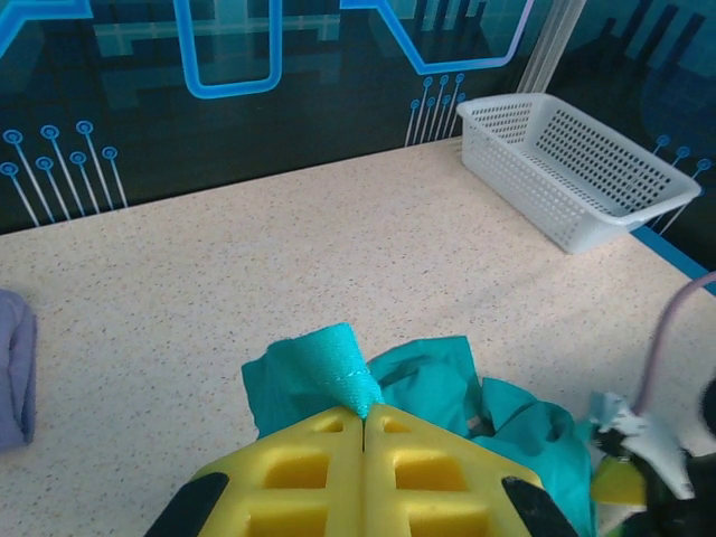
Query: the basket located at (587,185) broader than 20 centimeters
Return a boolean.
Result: True
